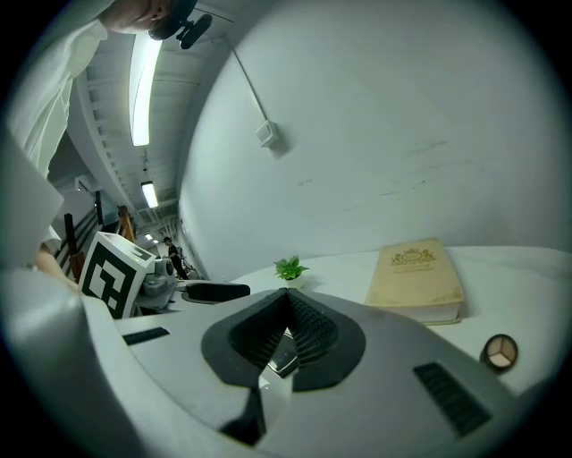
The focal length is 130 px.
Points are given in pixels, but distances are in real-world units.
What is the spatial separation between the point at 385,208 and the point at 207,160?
1.410m

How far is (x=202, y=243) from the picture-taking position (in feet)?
7.159

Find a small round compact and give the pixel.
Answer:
[499,351]

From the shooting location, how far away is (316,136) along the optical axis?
442 mm

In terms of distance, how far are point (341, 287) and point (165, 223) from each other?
230.29 inches

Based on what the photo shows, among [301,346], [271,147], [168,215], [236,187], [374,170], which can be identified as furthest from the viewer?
[168,215]

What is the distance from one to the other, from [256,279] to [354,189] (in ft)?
1.871

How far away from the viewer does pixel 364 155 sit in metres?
0.366

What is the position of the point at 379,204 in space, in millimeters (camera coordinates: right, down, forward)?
(293, -67, 383)

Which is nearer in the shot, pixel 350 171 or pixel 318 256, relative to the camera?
pixel 350 171

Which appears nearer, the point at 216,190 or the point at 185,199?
the point at 216,190

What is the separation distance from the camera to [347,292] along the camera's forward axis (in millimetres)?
305

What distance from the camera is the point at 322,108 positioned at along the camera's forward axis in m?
0.389

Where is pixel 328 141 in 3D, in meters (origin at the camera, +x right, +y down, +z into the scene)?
(0.143, -0.296, 0.423)

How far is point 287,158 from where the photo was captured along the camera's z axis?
555 millimetres

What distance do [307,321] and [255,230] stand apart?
2.769ft

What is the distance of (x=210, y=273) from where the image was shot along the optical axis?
2609mm

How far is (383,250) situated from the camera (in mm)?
331
